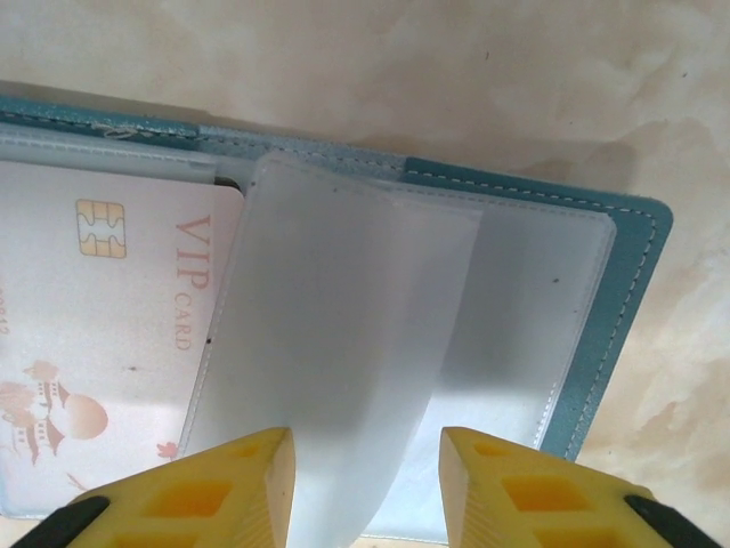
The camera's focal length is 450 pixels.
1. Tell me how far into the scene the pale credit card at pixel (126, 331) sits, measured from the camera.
About 3.8 in.
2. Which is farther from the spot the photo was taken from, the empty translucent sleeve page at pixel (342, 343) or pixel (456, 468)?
Probably the empty translucent sleeve page at pixel (342, 343).
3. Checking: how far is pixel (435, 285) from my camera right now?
About 3.8 in.
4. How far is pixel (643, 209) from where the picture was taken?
Roughly 3.9 in.
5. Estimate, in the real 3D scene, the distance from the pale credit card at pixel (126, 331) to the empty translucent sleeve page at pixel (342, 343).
Estimated: 1.8 in.
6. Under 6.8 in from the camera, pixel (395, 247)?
yes
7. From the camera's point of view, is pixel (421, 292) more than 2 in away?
yes
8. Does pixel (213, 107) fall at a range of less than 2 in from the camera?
no
